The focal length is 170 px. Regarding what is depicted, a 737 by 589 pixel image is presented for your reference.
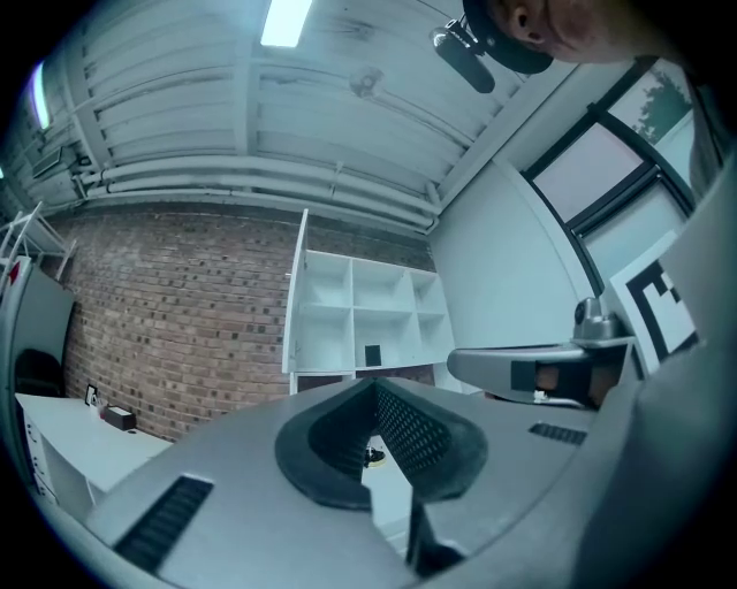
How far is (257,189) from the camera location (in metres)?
1.165

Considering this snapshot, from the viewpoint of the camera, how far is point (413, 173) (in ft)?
4.776

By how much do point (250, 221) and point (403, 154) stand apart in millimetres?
1427

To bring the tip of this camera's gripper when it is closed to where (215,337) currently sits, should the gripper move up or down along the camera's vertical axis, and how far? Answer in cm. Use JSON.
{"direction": "down", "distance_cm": 21.5}

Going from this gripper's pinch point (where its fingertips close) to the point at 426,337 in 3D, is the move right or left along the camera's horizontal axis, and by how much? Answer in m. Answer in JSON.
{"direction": "right", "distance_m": 0.408}

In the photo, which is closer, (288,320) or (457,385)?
(288,320)

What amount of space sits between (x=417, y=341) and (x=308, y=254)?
0.818 meters

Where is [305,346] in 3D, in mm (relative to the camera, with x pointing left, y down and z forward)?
(377, 316, 951)

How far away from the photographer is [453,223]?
154.3 cm

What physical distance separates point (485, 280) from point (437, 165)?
115.0 centimetres

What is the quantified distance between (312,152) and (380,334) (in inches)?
63.08

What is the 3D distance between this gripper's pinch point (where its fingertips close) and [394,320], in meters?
1.109

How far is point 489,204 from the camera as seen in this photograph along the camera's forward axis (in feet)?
3.814

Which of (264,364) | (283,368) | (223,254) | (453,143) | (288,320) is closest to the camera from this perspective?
(283,368)

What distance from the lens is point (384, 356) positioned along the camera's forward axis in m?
1.123

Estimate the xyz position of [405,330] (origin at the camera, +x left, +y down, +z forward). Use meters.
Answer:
(-0.231, 0.250, 1.110)

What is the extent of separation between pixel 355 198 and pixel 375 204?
0.180 m

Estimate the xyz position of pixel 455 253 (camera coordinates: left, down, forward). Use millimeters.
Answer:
(-787, -364, 1501)

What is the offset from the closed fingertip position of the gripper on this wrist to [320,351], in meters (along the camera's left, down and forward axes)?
(0.303, 0.295, 0.865)

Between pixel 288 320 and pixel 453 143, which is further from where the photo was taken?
pixel 453 143

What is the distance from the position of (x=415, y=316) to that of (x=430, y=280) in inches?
15.70

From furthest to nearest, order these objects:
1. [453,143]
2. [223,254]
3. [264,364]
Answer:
1. [453,143]
2. [223,254]
3. [264,364]

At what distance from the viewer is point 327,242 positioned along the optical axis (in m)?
1.382

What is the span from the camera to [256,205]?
4.158 ft

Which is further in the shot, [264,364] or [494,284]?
[494,284]

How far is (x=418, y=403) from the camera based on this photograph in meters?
0.072

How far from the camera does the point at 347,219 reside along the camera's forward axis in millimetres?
1544
